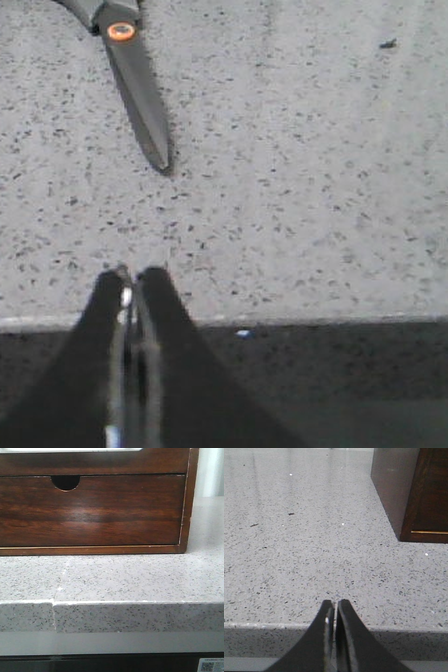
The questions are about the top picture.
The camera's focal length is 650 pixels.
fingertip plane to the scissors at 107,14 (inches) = 7.2
